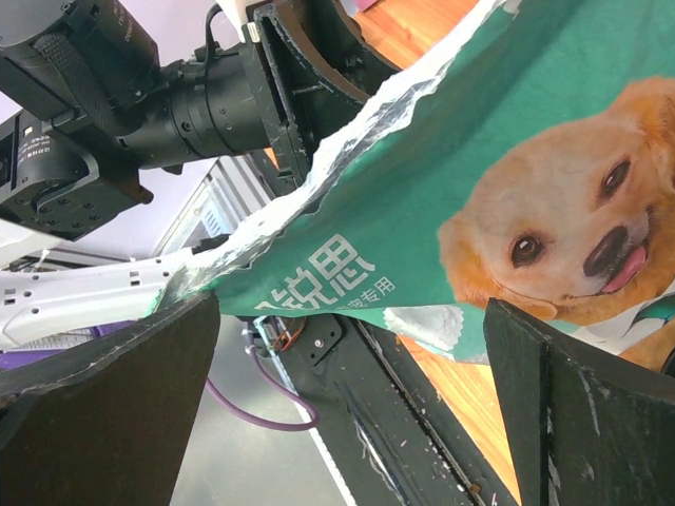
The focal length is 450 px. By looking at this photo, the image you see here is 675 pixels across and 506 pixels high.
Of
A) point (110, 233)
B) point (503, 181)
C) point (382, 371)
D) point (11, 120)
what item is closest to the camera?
point (503, 181)

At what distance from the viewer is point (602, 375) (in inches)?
3.04

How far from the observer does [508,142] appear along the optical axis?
0.126 meters

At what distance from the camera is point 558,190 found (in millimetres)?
140

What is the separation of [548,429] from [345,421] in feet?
1.501

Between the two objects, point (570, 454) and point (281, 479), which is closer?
point (570, 454)

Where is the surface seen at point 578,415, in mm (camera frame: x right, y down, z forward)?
(44, 30, 79)

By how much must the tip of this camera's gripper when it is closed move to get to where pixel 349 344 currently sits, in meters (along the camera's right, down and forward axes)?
(0.011, 0.091, 0.389)

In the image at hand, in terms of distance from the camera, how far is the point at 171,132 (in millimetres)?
269

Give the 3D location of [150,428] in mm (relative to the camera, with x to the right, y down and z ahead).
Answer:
(-43, 41, 107)

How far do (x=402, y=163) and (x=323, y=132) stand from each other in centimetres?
12.0

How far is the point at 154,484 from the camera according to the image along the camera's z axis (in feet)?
0.358

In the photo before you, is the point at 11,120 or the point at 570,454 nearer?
the point at 570,454

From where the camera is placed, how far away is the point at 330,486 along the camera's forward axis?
51.9 cm

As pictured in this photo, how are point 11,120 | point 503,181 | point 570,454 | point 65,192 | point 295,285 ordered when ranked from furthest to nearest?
point 11,120 → point 65,192 → point 295,285 → point 503,181 → point 570,454

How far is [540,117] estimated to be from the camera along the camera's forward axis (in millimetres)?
121

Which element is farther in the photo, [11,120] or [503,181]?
[11,120]

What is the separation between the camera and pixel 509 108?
0.118 metres

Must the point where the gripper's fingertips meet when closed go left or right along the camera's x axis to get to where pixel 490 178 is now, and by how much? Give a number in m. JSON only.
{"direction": "right", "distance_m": 0.043}

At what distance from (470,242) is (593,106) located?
0.183ft

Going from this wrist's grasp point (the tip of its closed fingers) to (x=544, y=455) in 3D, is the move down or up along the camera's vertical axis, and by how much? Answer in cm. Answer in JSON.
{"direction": "down", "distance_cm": 2.7}

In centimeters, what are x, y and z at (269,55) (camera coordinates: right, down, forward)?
(-3.0, -8.7, 20.1)

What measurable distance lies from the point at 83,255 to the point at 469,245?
77.0 centimetres

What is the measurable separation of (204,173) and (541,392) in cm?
76.7

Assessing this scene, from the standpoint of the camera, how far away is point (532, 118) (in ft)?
0.396

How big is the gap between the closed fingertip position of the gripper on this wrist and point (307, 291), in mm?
21

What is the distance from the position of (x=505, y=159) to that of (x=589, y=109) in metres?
0.025
